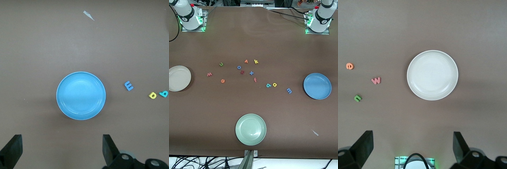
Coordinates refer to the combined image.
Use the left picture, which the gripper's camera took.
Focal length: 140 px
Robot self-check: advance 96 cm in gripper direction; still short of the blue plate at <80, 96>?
No
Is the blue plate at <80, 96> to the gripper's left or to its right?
Right
